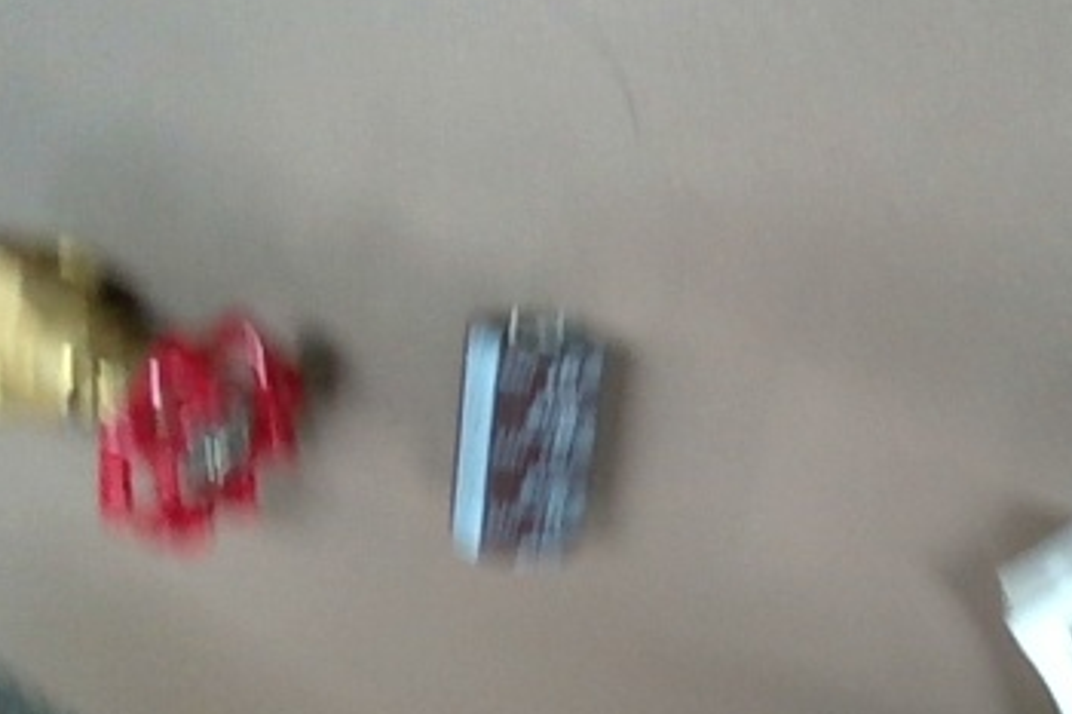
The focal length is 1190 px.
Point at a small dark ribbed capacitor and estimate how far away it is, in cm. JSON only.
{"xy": [537, 433], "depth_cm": 25.9}
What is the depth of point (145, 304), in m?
0.271
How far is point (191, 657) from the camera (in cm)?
30.4
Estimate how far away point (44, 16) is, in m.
0.252
